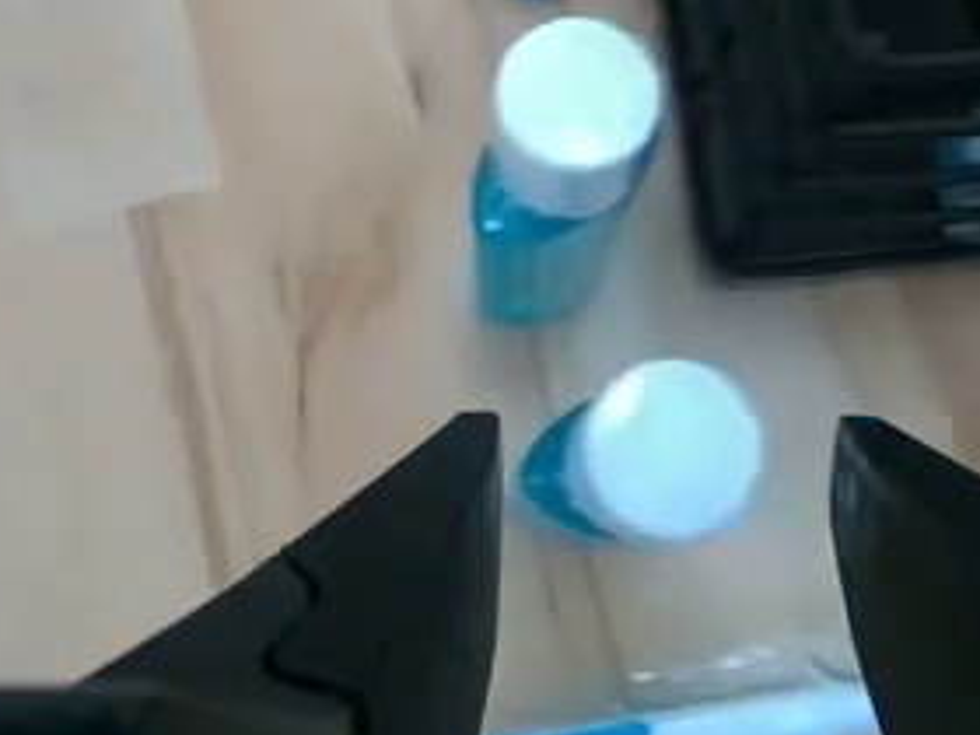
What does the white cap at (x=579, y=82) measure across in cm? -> 2.2
